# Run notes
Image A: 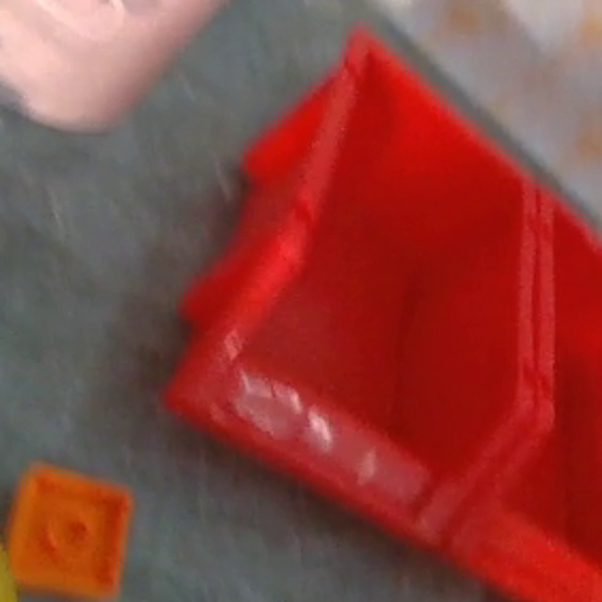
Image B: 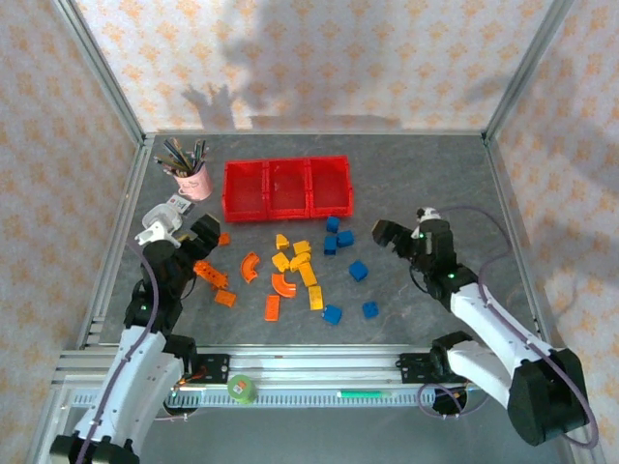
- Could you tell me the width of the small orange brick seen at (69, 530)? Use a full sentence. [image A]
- The real-world width of the small orange brick seen at (69, 530) is close to 3.5 centimeters.
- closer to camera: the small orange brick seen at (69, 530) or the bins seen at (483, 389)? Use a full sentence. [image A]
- In the comparison between the small orange brick seen at (69, 530) and the bins seen at (483, 389), the closer to the camera is the small orange brick.
